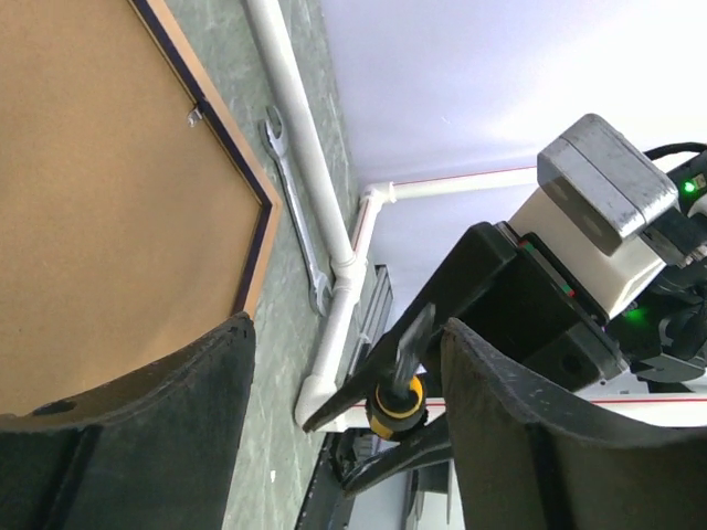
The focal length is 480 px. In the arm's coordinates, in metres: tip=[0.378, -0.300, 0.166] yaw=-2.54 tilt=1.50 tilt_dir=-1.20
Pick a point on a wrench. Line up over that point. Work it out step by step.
Wrench: pixel (273, 127)
Spot straight below the gripper: (14, 352)
Offset right in the image ≈ 0.168 m
Offset up in the image ≈ 0.258 m
Image right, in the arm's axes = (cos(yaw), sin(yaw)) = (cos(-2.54), sin(-2.54)) = (-0.824, -0.566)
Image up, in the arm's axes = (-sin(yaw), cos(yaw)) = (0.566, -0.824)
Move = offset right × image right + offset up × image up = 0.168 × (-0.824, -0.566) + 0.258 × (0.566, -0.824) = (0.008, -0.308) m
Goal = tip + move = (0.378, -0.300) + (0.008, -0.308) = (0.386, -0.608) m
Distance to move = √(0.008² + (-0.308)²) = 0.308 m
Lined up already (within 0.02 m)? 0.308 ≥ 0.02, so no
